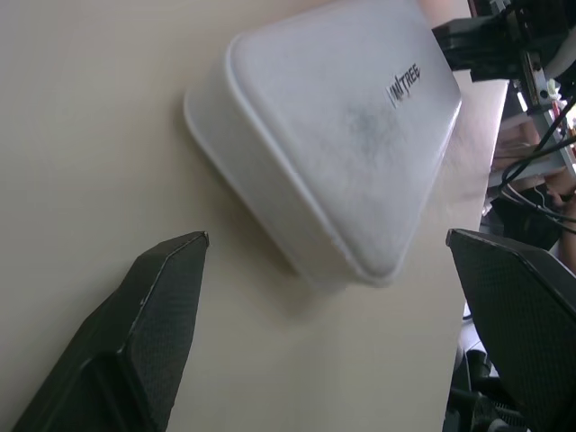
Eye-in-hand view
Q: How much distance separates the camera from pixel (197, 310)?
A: 4 in
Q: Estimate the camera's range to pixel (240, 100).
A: 4 in
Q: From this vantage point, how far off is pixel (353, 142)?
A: 4 in
